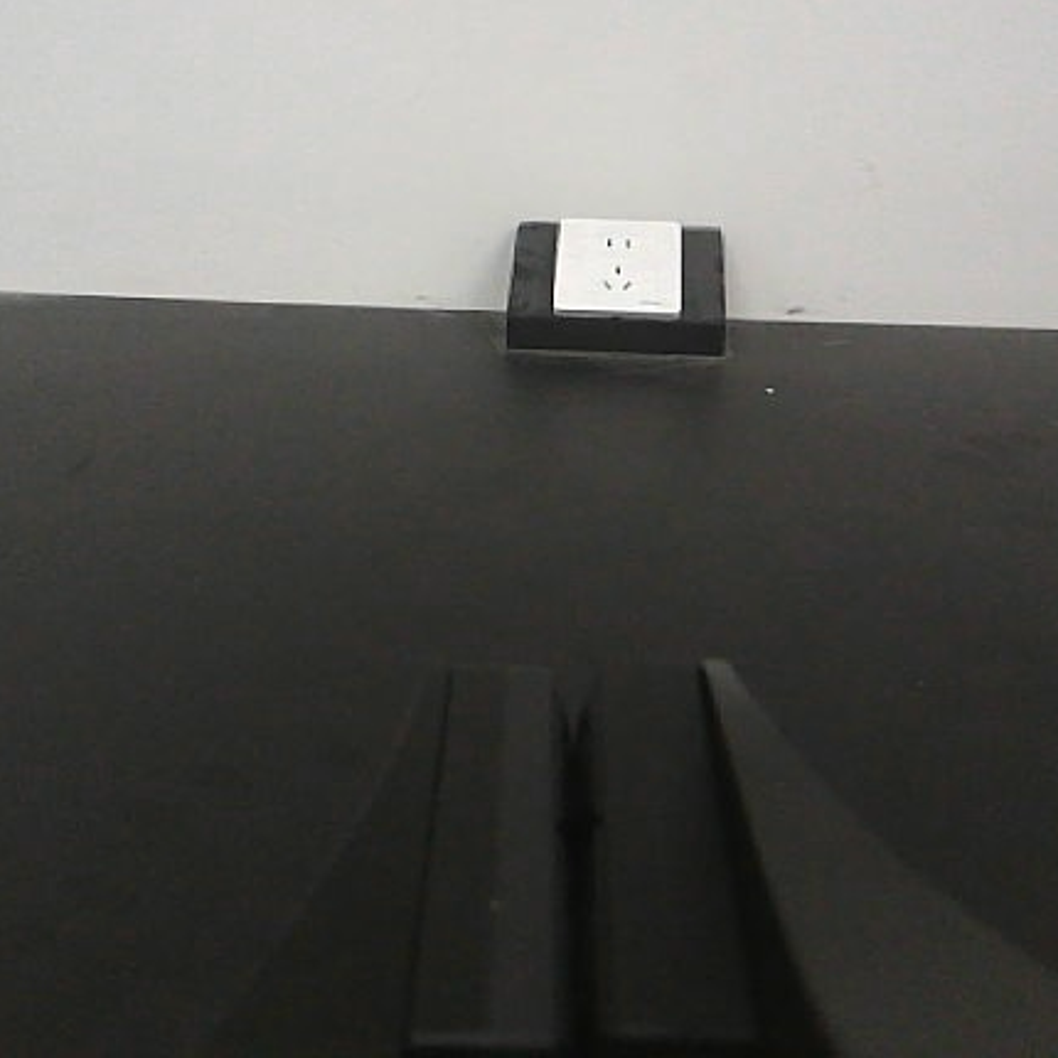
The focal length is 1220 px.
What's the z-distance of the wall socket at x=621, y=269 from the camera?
about 78.9 cm

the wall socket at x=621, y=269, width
about 8.0 cm

